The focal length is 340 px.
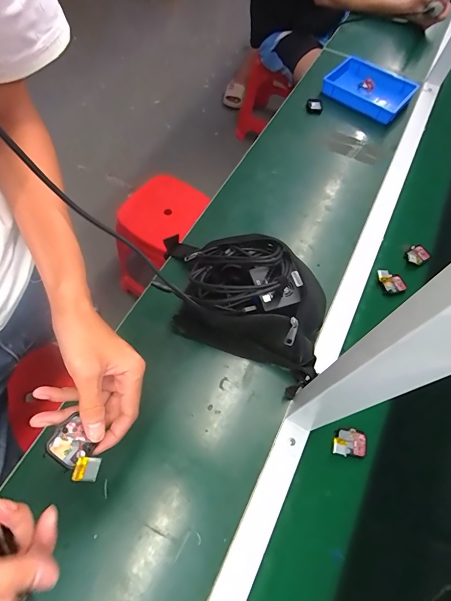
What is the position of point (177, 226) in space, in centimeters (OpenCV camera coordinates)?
(-14.2, -21.9, 101.5)

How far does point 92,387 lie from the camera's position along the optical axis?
30.7 cm

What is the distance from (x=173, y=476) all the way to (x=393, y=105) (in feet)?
3.181

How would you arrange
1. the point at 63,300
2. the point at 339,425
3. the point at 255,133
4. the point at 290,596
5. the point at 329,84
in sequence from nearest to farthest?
1. the point at 63,300
2. the point at 290,596
3. the point at 339,425
4. the point at 329,84
5. the point at 255,133

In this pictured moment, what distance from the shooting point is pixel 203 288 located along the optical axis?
491 millimetres

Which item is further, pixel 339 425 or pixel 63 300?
pixel 339 425

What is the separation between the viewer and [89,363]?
0.998 ft

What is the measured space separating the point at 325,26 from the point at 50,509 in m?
1.589

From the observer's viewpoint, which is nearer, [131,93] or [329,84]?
[329,84]

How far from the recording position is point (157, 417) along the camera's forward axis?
506mm

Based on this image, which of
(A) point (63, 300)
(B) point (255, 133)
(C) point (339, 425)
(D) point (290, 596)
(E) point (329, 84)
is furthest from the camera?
(B) point (255, 133)

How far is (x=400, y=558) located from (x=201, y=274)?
862 millimetres

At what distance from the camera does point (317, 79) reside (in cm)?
85.1

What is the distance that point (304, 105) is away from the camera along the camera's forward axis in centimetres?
83.3

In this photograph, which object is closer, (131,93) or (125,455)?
(125,455)

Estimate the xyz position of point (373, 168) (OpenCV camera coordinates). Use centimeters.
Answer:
(33.5, -29.9, 77.6)

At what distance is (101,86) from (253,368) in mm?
1878

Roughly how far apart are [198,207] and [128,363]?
31.06 inches

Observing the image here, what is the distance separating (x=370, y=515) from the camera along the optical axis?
2.951 ft

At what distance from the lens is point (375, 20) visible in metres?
0.992

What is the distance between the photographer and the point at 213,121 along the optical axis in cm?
187.5

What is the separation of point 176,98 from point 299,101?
1467mm

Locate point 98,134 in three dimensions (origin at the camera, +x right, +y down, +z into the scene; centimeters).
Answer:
(-63.1, -82.7, 169.3)
